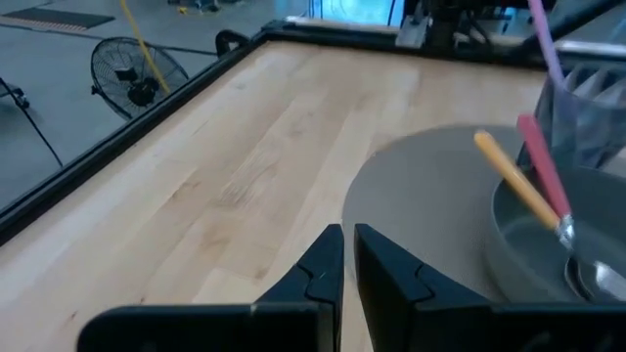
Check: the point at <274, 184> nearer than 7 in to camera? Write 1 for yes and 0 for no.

0

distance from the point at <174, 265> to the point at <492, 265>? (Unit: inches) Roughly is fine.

about 11 in

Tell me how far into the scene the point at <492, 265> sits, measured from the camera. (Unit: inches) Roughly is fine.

about 10 in

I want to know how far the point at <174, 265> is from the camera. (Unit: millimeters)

about 286 mm

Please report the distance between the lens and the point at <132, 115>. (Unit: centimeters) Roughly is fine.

about 182 cm

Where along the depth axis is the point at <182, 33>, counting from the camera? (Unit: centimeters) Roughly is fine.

about 345 cm

